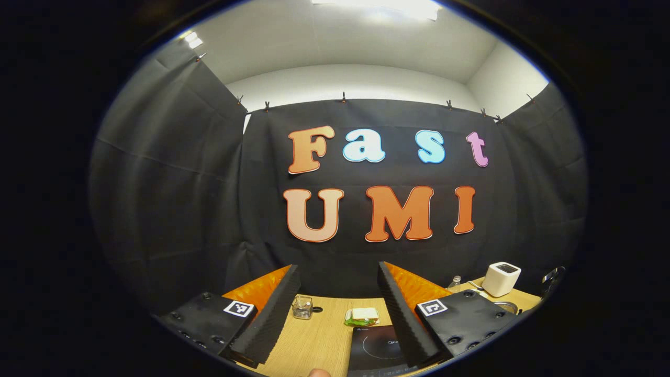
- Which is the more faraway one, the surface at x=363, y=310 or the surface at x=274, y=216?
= surface at x=274, y=216
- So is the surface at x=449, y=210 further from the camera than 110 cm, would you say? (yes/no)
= no
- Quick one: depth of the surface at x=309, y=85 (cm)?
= 142.6
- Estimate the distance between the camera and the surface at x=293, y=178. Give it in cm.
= 83.0
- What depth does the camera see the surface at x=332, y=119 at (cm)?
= 86.5
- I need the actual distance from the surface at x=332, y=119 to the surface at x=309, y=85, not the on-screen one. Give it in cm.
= 102.3
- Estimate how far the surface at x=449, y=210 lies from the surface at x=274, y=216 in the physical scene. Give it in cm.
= 91.6
